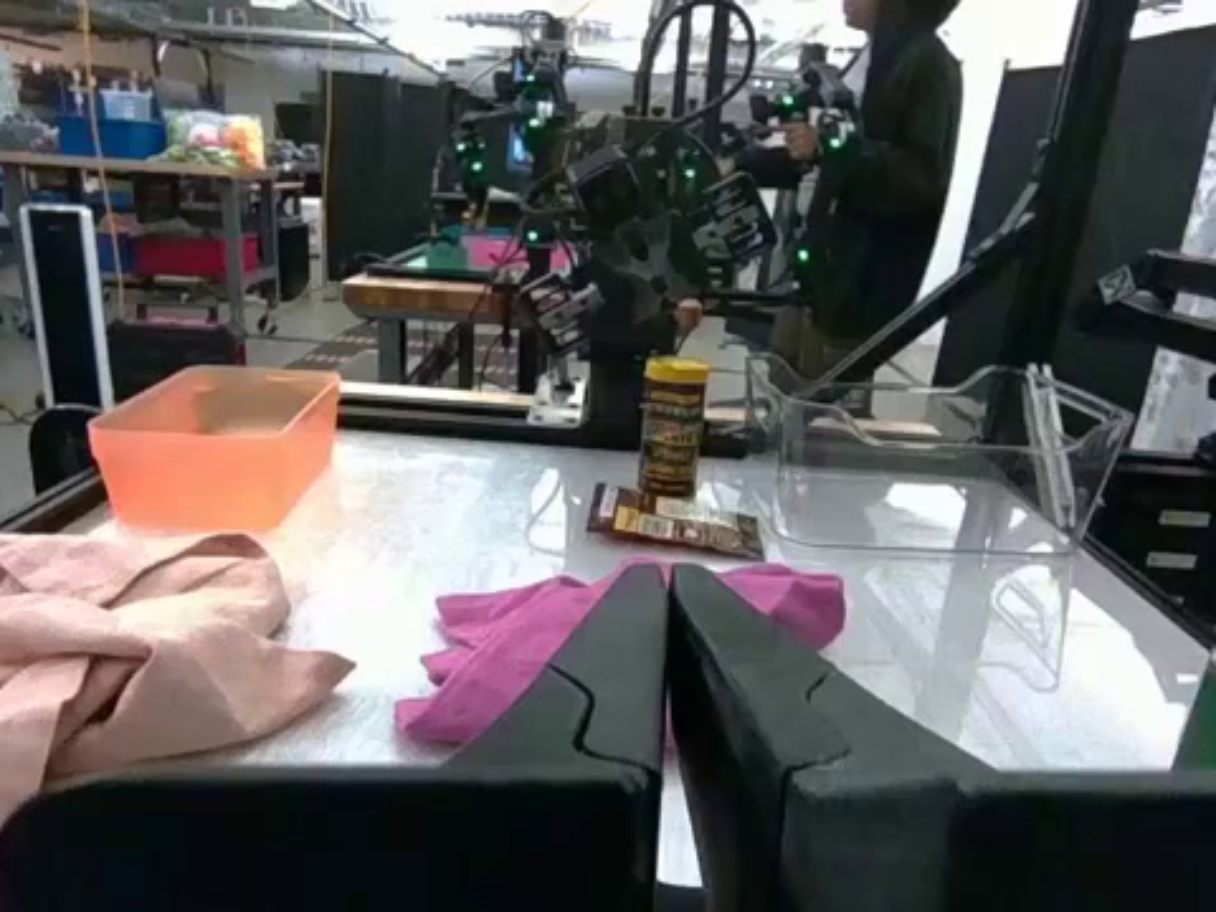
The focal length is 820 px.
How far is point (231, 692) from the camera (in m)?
0.346
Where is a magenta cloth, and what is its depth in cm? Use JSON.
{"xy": [507, 629], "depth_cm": 38.5}
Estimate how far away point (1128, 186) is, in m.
2.676
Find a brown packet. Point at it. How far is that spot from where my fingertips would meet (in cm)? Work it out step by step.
Where the fingertips would meet: pixel (672, 607), depth: about 11.0 cm
Brown packet: pixel (632, 515), depth: about 58.5 cm
Ahead = object depth - fingertip depth = 58.5 - 11.0 = 47.5 cm
Right of the fingertips: about 1.5 cm
Down from the fingertips: about 1.7 cm
Distance = sqrt(ahead^2 + right^2 + down^2) = sqrt(47.5^2 + 1.5^2 + 1.7^2) = 47.6 cm
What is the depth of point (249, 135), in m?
3.980
